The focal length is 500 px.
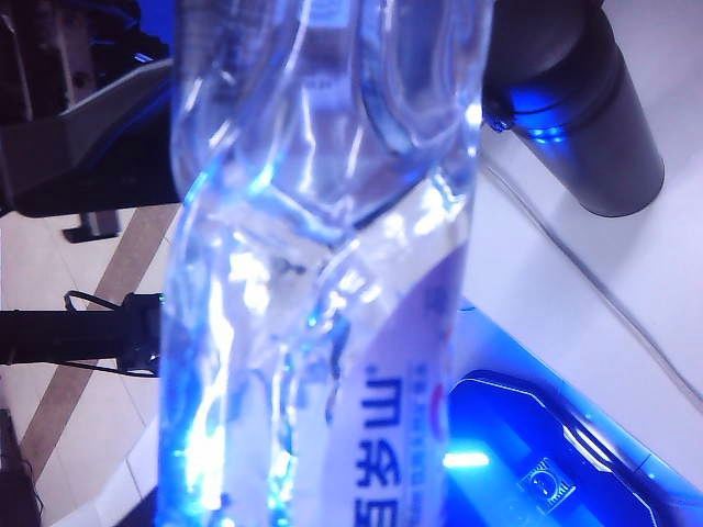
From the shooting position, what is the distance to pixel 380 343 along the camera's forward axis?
75 millimetres

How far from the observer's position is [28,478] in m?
2.333

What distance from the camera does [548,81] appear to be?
0.746 feet

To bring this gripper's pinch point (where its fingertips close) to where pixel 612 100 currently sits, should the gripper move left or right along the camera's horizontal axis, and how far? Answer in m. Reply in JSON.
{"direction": "right", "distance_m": 0.132}

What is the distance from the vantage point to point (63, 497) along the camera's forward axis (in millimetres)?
2085

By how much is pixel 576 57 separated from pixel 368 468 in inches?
8.33

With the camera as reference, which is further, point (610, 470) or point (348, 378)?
point (610, 470)

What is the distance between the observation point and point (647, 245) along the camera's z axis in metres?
0.384

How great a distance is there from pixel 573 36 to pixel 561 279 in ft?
0.790

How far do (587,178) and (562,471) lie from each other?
865 millimetres

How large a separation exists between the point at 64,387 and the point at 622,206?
2436 millimetres

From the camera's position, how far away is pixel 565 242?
0.422 metres

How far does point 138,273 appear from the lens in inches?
70.55

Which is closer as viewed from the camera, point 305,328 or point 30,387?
point 305,328

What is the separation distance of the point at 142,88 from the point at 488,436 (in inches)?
43.73

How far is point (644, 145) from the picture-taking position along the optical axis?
0.998 ft

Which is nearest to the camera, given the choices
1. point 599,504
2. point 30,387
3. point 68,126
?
point 68,126

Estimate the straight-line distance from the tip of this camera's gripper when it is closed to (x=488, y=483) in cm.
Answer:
110.6

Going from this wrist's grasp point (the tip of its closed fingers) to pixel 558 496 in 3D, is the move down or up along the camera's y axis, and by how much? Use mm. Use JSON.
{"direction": "down", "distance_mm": 423}

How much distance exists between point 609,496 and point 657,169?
805 millimetres

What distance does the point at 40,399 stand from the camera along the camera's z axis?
2.335 m

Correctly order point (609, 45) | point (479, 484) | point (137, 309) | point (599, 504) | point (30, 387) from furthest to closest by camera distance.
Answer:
1. point (30, 387)
2. point (479, 484)
3. point (599, 504)
4. point (137, 309)
5. point (609, 45)

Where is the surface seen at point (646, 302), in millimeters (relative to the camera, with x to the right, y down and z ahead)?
(217, 30, 378)

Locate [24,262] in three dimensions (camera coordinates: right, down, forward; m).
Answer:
(-1.603, 0.005, 2.415)

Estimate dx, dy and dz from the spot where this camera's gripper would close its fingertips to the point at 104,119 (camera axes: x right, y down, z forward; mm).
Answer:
(-65, -79, 51)

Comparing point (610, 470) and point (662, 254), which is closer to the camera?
point (662, 254)

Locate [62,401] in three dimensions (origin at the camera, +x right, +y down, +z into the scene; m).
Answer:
(-1.298, 0.612, 2.202)
